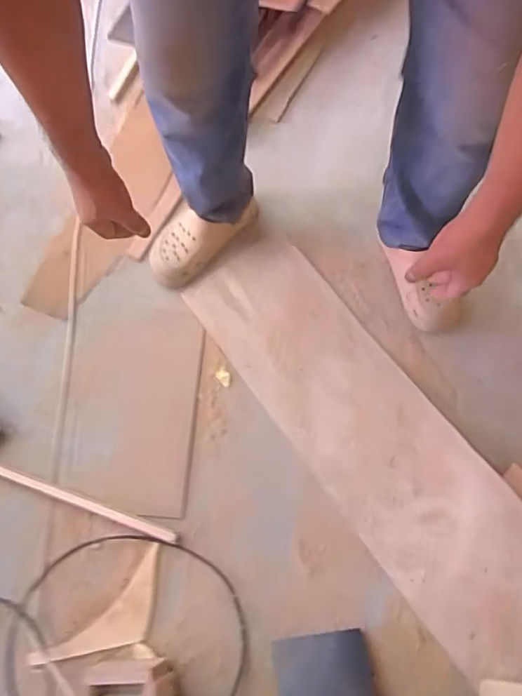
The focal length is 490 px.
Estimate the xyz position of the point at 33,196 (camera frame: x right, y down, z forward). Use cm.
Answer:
(-49.0, -32.7, 106.6)

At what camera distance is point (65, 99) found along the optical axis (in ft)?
1.43

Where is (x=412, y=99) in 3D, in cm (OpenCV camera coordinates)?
(19.6, -32.1, 63.9)

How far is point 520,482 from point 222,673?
0.58 metres

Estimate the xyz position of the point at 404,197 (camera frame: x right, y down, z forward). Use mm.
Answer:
(228, -240, 788)

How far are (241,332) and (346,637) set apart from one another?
54.6cm

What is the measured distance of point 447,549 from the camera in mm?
820

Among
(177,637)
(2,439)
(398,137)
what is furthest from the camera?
(2,439)

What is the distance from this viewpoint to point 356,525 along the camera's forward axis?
850 mm

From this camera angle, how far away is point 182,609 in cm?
81.3

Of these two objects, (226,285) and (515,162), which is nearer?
(515,162)

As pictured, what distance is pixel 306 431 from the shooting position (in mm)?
899

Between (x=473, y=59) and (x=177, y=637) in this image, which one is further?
(x=177, y=637)

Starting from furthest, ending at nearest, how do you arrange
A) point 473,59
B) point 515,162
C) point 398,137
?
point 398,137 → point 473,59 → point 515,162

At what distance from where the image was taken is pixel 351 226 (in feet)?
3.31

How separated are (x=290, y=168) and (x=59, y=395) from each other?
26.26 inches

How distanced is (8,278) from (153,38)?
2.154 ft

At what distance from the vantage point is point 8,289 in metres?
1.01

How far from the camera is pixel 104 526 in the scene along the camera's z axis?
86.0 cm

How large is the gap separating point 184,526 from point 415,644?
1.368ft

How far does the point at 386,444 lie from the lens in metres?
0.89

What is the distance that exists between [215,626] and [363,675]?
239 mm
